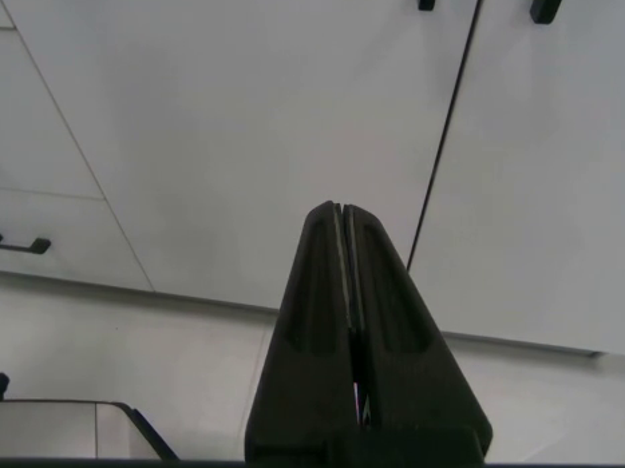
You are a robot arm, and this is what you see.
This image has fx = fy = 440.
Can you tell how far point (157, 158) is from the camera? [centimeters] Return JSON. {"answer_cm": 45.9}
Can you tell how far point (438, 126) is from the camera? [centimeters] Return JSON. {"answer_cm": 38.7}
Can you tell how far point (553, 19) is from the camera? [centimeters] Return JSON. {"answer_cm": 30.7}
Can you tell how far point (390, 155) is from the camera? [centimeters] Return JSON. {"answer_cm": 41.9}
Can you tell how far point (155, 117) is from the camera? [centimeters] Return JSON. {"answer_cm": 41.8}
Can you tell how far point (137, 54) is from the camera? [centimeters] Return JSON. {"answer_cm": 36.7}
